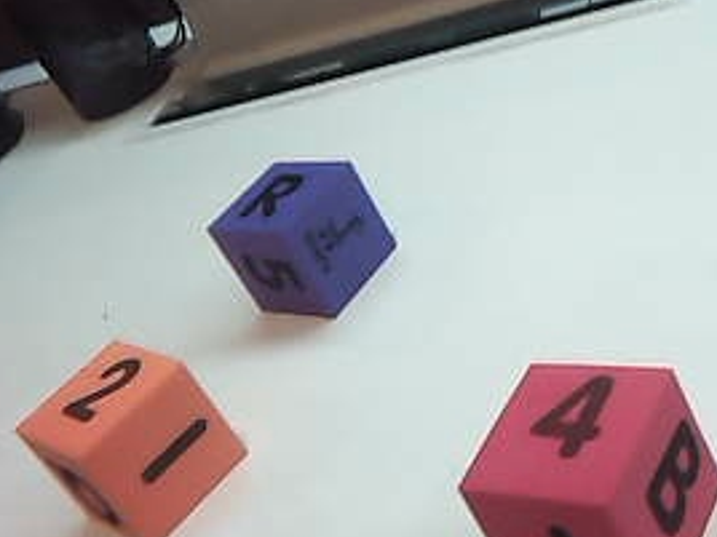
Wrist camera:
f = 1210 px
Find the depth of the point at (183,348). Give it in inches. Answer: Roughly 23.2 in from the viewpoint.
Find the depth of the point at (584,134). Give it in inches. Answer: Roughly 22.5 in from the viewpoint.
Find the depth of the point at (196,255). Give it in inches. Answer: Roughly 26.0 in from the viewpoint.
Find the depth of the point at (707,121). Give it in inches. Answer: Roughly 20.9 in from the viewpoint.
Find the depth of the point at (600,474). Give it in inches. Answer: Roughly 12.8 in from the viewpoint.
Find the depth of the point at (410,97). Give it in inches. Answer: Roughly 27.4 in from the viewpoint.
